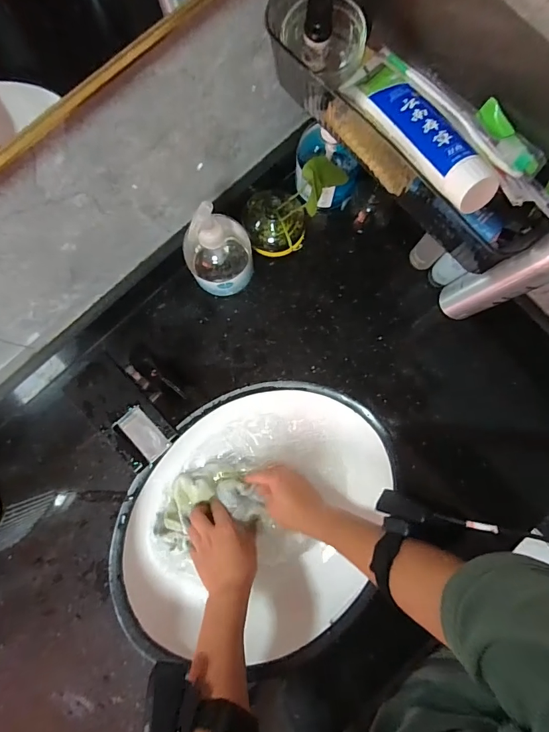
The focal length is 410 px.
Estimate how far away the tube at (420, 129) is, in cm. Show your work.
Edges: (358, 71), (488, 203)
Actual span ≈ 15.9 cm
Apparent span = √((488 − 358)² + (203 − 71)²) = 185 px
Depth = focal length × actual span ÷ apparent span = 410 × 15.9 ÷ 185 = 35.2 cm
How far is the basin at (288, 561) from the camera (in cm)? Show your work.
Edges: (116, 521), (381, 519)
Actual span ≈ 38.6 cm
Apparent span = √((381 − 116)² + (521 − 519)²) = 265 px
Depth = focal length × actual span ÷ apparent span = 410 × 38.6 ÷ 265 = 59.7 cm
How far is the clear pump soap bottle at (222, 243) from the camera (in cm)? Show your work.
Edges: (211, 202), (211, 294)
Actual span ≈ 11.1 cm
Apparent span = 294 − 202 = 92 px
Depth = focal length × actual span ÷ apparent span = 410 × 11.1 ÷ 92 = 49.5 cm
